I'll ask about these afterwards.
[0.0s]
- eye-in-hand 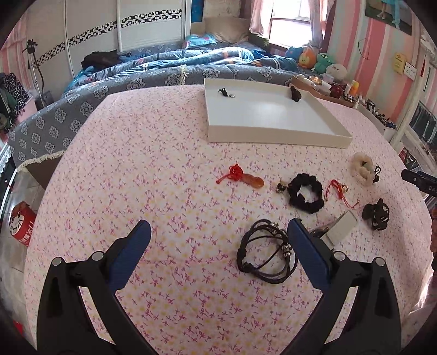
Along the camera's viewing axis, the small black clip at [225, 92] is 0.393 m out.
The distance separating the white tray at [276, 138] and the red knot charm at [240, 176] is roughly 0.111 m.
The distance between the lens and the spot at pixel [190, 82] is 0.673 m.
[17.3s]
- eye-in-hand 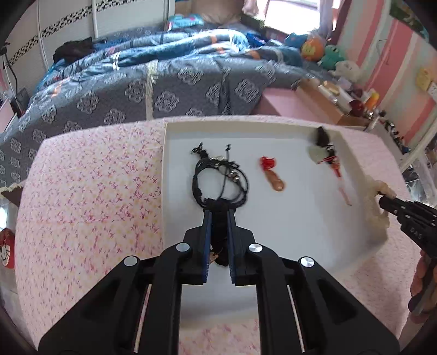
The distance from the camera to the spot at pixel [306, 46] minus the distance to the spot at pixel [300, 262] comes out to 0.780 m.
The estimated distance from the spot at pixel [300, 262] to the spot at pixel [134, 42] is 1.403 m.
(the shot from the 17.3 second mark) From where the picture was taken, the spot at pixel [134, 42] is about 0.822 m away.
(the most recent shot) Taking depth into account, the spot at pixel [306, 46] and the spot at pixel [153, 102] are 1.172 m apart.
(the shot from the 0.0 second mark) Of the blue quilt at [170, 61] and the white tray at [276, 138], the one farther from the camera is the blue quilt.
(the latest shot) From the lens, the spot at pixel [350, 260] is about 0.168 m away.
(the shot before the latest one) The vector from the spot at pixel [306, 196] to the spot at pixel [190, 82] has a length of 0.683 m.
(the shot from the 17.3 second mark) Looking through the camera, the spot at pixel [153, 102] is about 0.482 m away.
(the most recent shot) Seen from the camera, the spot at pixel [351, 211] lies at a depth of 0.215 m.
